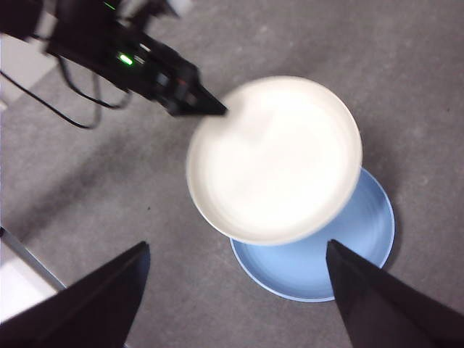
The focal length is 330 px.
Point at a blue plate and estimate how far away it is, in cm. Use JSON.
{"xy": [291, 270], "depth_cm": 39.8}
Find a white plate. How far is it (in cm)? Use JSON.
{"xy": [274, 167], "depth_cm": 37.0}
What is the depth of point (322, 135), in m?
0.360
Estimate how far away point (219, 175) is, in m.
0.383
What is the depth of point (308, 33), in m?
0.634
